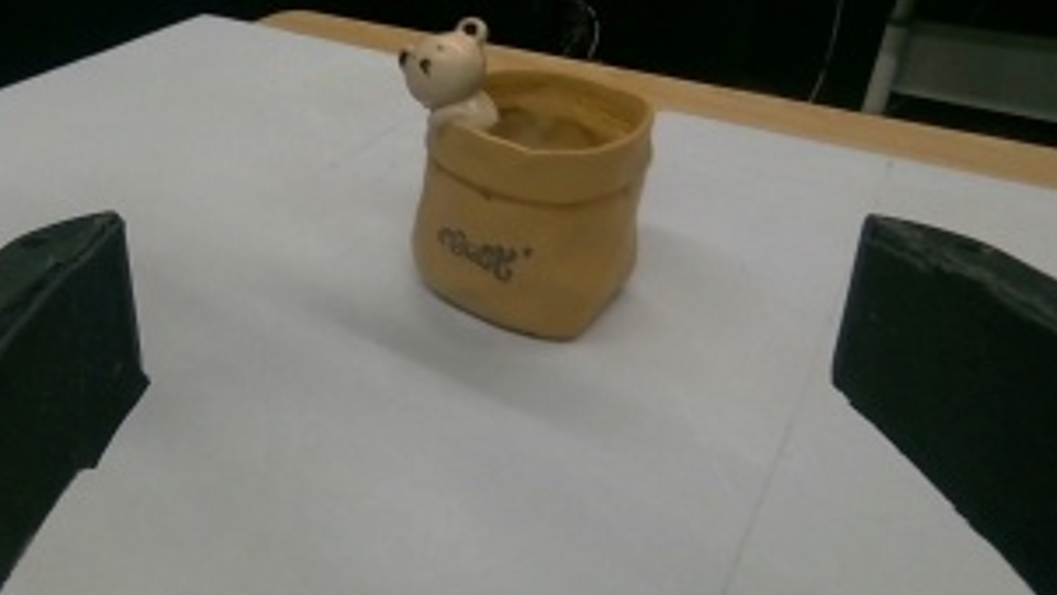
how wide the tan pot is? A rough figure will do.
7cm
Depth reading at the tan pot? A rough figure will do.
25cm
